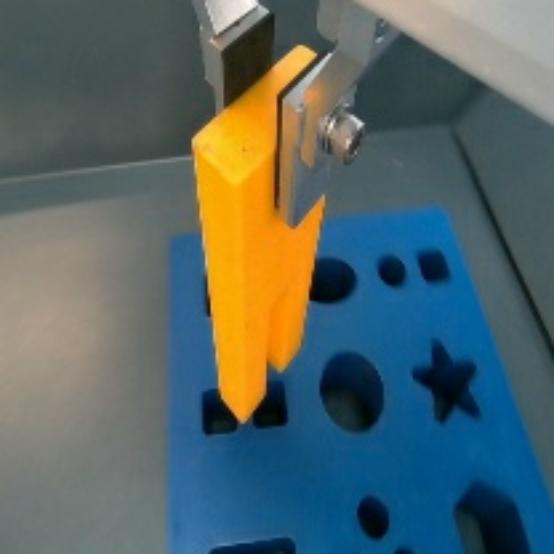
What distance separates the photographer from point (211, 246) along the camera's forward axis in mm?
152

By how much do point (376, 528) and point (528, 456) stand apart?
101 millimetres

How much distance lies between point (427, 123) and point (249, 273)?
37.6 cm

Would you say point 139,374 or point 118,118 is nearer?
point 139,374

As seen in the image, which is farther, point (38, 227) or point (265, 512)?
point (38, 227)

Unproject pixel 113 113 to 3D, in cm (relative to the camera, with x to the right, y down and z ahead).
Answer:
(-16.1, -12.1, 39.2)

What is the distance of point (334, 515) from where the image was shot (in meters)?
0.251

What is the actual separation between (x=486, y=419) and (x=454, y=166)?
0.763 ft

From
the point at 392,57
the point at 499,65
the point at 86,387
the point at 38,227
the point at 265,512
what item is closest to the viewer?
the point at 499,65

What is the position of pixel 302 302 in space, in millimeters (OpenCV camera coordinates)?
(13, 10, 217)

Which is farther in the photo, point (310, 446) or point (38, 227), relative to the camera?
point (38, 227)

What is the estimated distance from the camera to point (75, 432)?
1.009 ft

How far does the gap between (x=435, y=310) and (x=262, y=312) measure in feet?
0.584

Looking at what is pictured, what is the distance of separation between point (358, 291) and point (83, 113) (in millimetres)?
287

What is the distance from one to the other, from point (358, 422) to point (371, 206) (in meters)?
0.168

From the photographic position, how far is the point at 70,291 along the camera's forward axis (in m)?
0.356

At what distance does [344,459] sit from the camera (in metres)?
0.265

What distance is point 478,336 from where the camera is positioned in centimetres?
30.6

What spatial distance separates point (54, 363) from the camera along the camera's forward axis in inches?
12.93

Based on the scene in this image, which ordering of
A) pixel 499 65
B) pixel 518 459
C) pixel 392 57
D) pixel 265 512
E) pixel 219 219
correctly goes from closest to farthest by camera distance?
pixel 499 65, pixel 219 219, pixel 265 512, pixel 518 459, pixel 392 57

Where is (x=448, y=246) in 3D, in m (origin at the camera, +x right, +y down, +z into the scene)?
(0.136, -0.019, 0.338)

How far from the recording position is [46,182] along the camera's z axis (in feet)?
1.332

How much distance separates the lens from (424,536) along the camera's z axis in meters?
0.250
